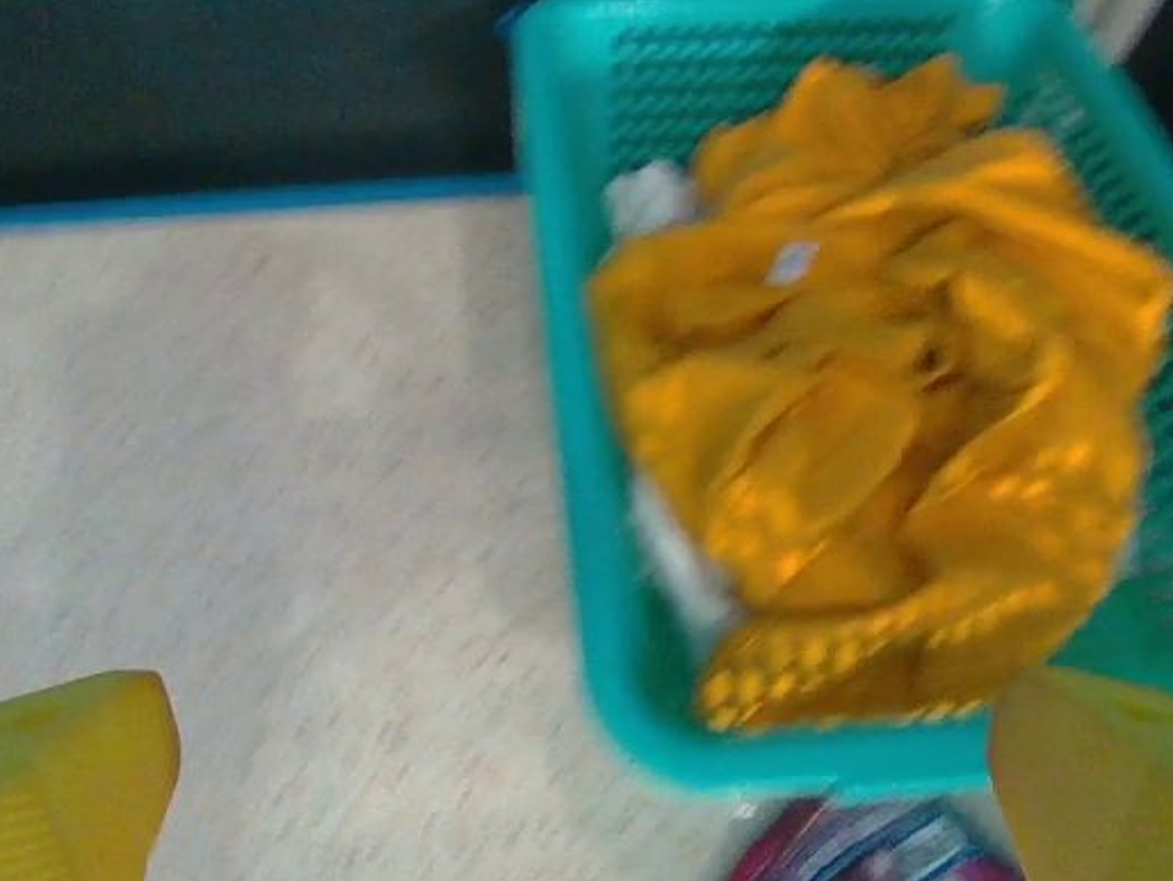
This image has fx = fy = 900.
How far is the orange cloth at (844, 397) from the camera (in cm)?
32.2
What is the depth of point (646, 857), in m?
0.313
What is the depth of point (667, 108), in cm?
44.8
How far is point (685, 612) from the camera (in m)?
0.322
